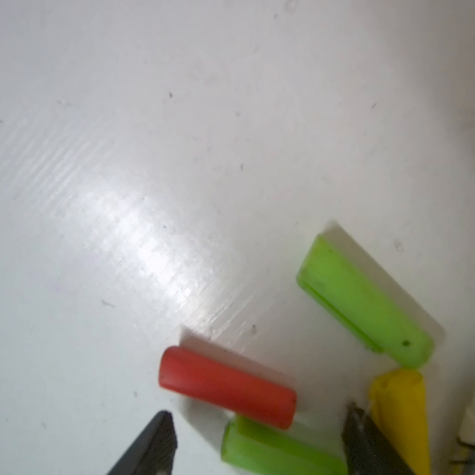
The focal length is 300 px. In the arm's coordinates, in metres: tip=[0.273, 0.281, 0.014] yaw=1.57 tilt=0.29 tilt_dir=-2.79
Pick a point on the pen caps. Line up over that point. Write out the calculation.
Pen caps: pixel (227, 390)
Going straight down, the gripper lands at: (256, 428)
Gap right in the image ≈ -0.008 m
Gap up in the image ≈ 0.014 m
Image right, in the arm's axes = (cos(yaw), sin(yaw)) = (cos(1.57), sin(1.57)) = (0.001, 1.000)
Image up, in the arm's axes = (-sin(yaw), cos(yaw)) = (-1.000, 0.001)
Move = gap right × image right + gap up × image up = -0.008 × (0.001, 1.000) + 0.014 × (-1.000, 0.001) = (-0.014, -0.008) m
Goal = tip + move = (0.273, 0.281) + (-0.014, -0.008) = (0.259, 0.273) m
Length of the move = √((-0.014)² + (-0.008)²) = 0.016 m
Lined up before the move (within 0.02 m)? 0.016 < 0.02, so yes
